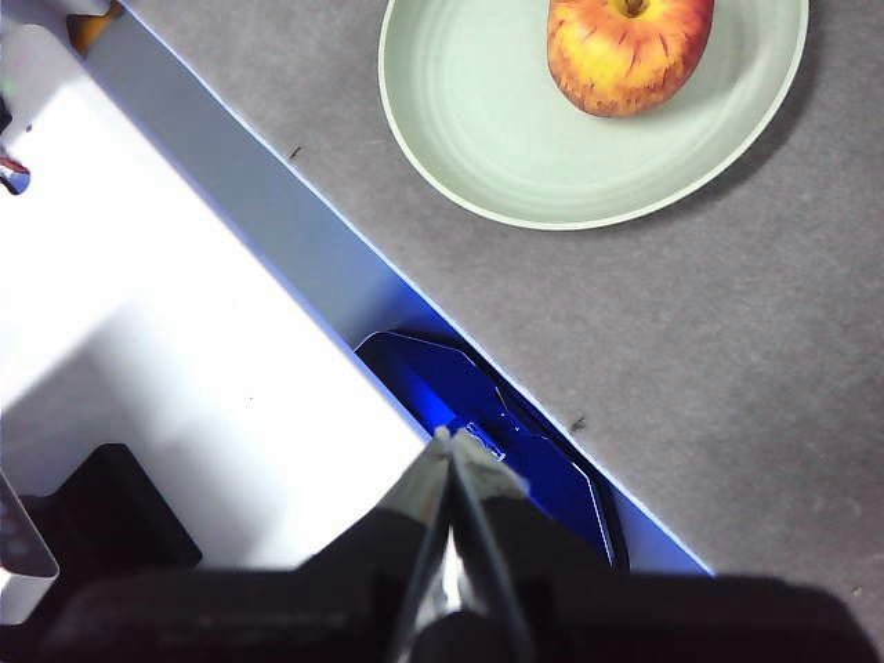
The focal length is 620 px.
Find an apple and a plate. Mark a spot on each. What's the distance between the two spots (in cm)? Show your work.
Apple: pixel (622, 55), depth ≈ 24.9 cm
Plate: pixel (479, 118), depth ≈ 32.8 cm
Offset in the image plane ≈ 5.3 cm
Depth offset = 32.8 − 24.9 = 7.9 cm
Total distance = √(offset in the image plane² + depth offset²) = √(5.3² + 7.9²) = 9.5 cm
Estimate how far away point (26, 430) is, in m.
0.380
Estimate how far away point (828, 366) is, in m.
0.266
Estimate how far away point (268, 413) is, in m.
0.331
